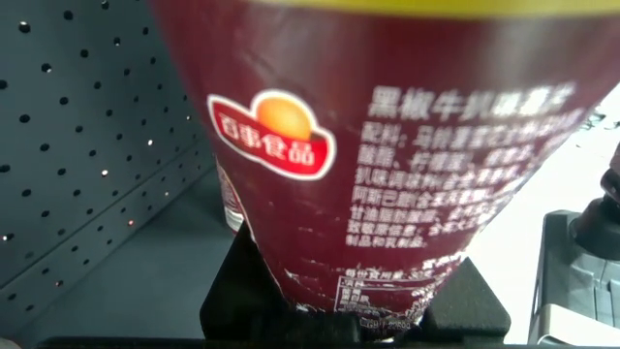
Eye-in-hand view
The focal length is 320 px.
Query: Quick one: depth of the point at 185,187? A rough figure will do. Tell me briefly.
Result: About 37 centimetres from the camera.
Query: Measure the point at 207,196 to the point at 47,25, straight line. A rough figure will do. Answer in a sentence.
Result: It's about 22 centimetres.
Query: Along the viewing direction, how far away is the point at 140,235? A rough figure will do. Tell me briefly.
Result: 32 centimetres, roughly.
